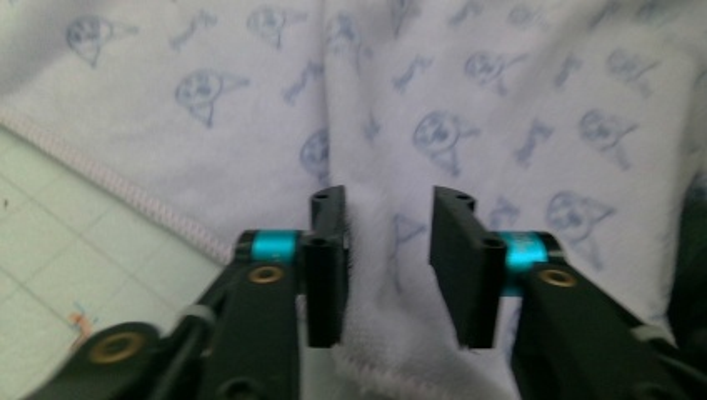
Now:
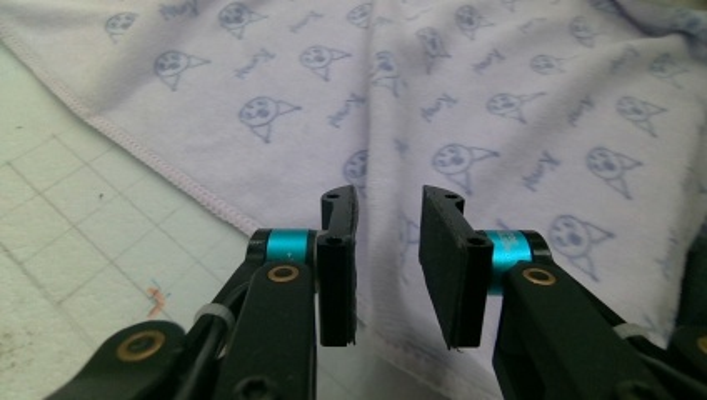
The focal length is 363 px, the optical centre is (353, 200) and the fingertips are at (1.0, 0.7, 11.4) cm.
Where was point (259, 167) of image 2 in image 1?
[200, 156]
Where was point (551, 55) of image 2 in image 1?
[530, 8]
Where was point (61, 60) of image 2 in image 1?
out of view
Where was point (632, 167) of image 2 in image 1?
[627, 132]
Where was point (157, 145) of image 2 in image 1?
[74, 136]
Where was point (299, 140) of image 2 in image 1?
[247, 122]
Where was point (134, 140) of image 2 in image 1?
[43, 131]
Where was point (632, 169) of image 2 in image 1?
[628, 134]
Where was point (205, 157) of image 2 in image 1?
[135, 147]
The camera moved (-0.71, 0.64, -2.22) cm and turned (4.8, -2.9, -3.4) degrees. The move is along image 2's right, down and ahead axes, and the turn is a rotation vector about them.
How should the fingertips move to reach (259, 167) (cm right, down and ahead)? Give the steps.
Same point in image 1: (200, 156)
Lens distortion: small
Corrected for the turn = (200, 156) rotated by (-4.8, 2.9, 3.4) degrees = (224, 179)
Shift in x = 224 − 259 = -35 px
Pixels from centre = 224 − 353 = -129 px
Depth = (focal length × move right − pixels from centre × move ahead) ÷ shift = (363 × (-0.71) − (-129) × (-2.22)) ÷ (-35) = (-257.73 − 286.38) ÷ (-35) = -544.11 ÷ (-35) = 15.5 cm
Right of the camera = (x − centre x) × depth ÷ focal length = (259 − 353) × 15.5 ÷ 363 = -4.0 cm
Down from the camera = (y − centre y) × depth ÷ focal length = (167 − 200) × 15.5 ÷ 363 = -1.4 cm
From the fingertips = (right, down, depth) − fingertips = (-4.0, -1.4, 15.5) − (1.0, 0.7, 11.4) = (-5.0, -2.1, 4.1) cm
Would closing now pinch that exact spot? no
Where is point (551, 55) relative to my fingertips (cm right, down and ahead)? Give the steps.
Same point in image 1: (530, 8)
Lens distortion: small
Corrected for the turn = (530, 8) rotated by (-4.8, 2.9, 3.4) degrees = (556, 52)
Shift in x = 556 − 551 = 5 px, too small to triangulate
Depth by eye ≈ 22.5 cm
Right of the camera = (x − centre x) × depth ÷ focal length = (551 − 353) × 22.5 ÷ 363 = 12.3 cm
Down from the camera = (y − centre y) × depth ÷ focal length = (55 − 200) × 22.5 ÷ 363 = -9.0 cm
From the fingertips = (right, down, depth) − fingertips = (12.3, -9.0, 22.5) − (1.0, 0.7, 11.4) = (11.3, -9.7, 11.1) cm
Would closing now pinch that exact spot? no
